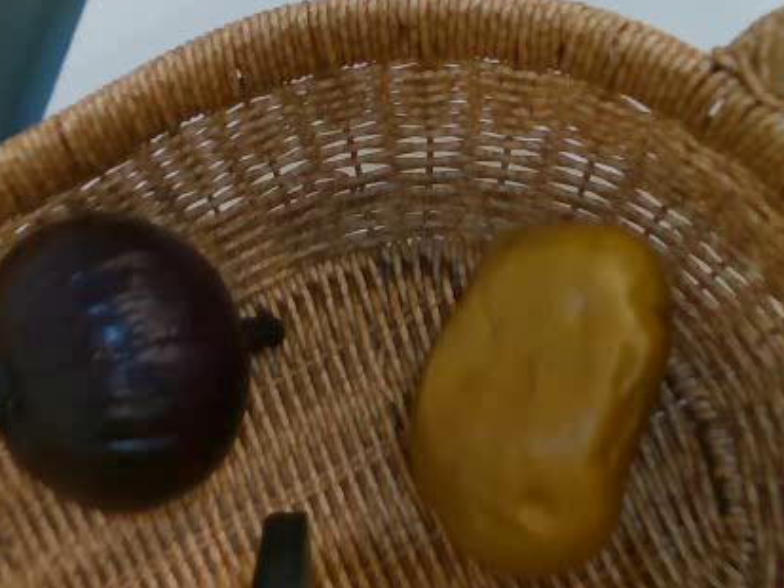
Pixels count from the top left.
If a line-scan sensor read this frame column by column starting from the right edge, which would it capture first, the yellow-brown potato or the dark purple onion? The yellow-brown potato
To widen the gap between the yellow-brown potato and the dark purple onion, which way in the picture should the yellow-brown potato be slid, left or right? Right
